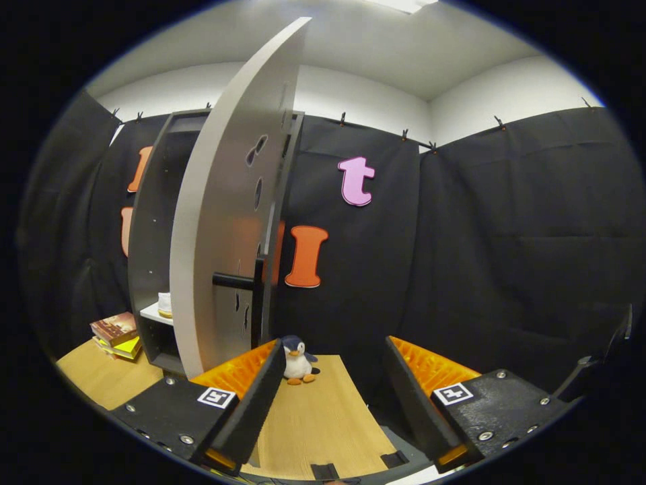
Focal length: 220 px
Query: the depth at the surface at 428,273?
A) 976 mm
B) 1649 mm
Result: A
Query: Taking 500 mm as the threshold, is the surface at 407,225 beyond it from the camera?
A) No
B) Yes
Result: B
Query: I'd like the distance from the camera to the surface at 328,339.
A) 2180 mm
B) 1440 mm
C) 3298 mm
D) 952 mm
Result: D
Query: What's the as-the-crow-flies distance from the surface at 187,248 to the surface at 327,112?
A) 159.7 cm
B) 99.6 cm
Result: A
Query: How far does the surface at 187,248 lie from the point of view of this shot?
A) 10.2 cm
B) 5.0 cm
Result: A
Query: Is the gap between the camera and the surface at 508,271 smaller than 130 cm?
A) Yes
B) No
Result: A
